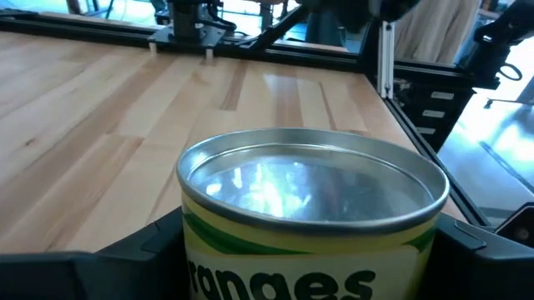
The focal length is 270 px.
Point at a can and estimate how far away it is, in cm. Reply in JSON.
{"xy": [301, 237], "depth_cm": 5.2}
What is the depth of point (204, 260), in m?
0.063
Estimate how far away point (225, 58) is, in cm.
52.1
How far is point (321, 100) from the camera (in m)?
0.415
